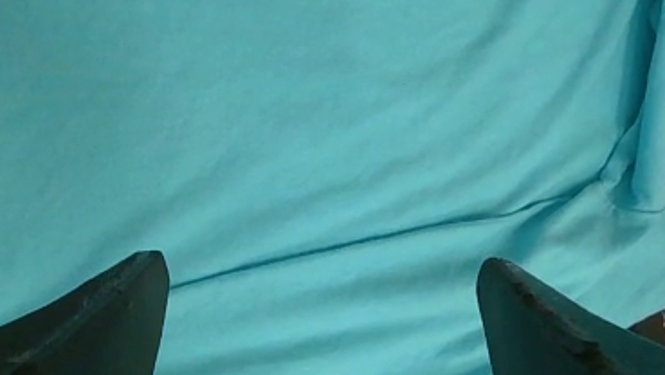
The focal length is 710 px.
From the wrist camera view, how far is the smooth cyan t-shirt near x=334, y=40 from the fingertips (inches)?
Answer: 6.4 inches
